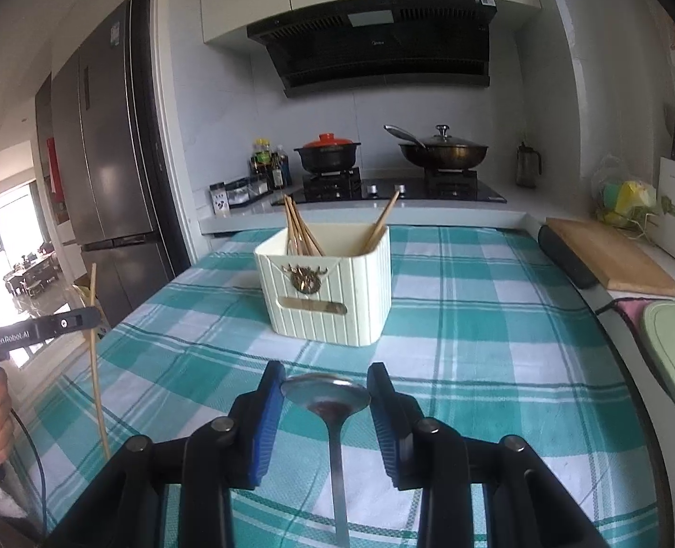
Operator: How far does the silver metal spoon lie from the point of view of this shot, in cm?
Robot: ~11.6 cm
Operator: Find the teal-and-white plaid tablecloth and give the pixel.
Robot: (x=497, y=343)
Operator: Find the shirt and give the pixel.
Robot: not in the image
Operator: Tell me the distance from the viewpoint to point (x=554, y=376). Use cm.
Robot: ~26.2 cm
